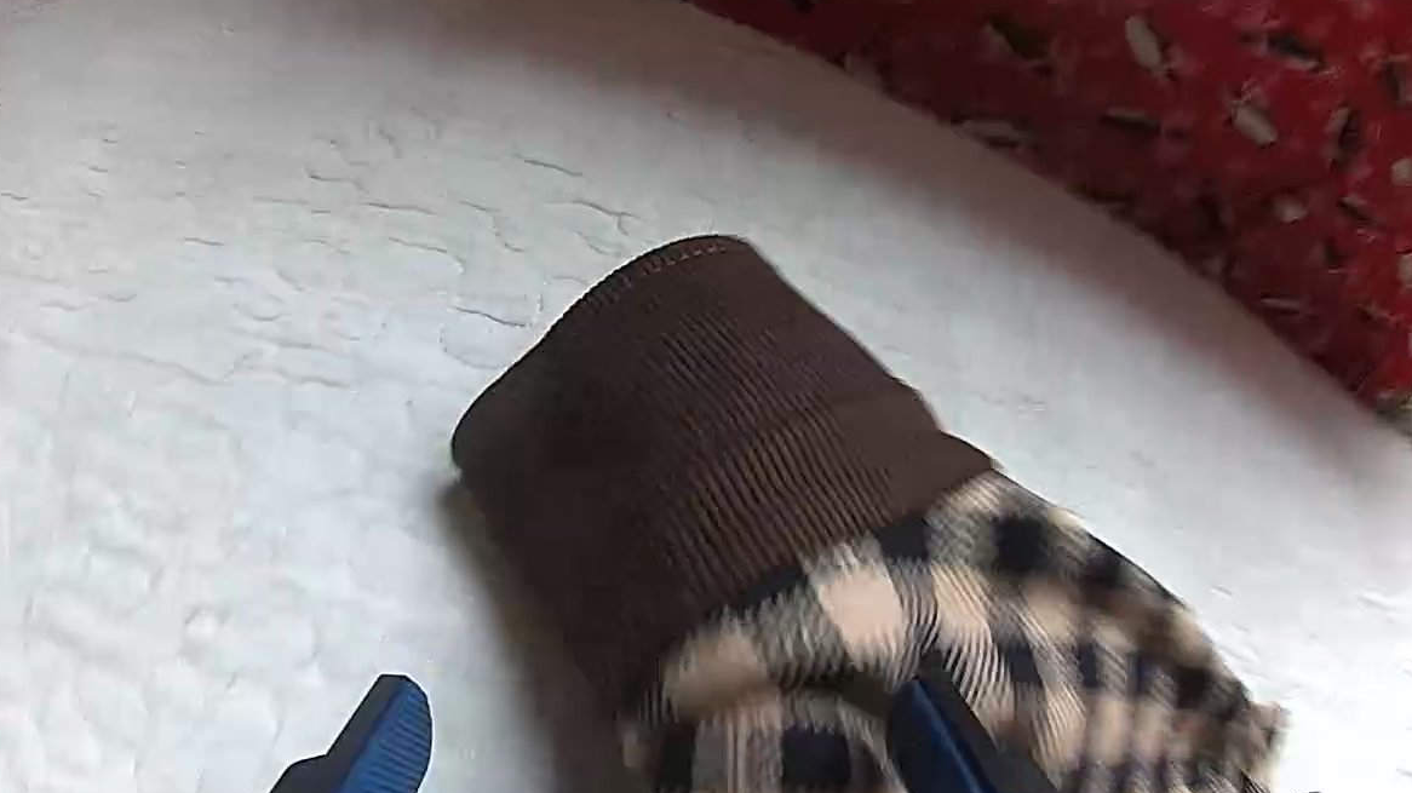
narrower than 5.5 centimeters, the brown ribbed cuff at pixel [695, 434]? no
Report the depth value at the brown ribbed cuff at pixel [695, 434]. Roughly 14.2 centimeters.
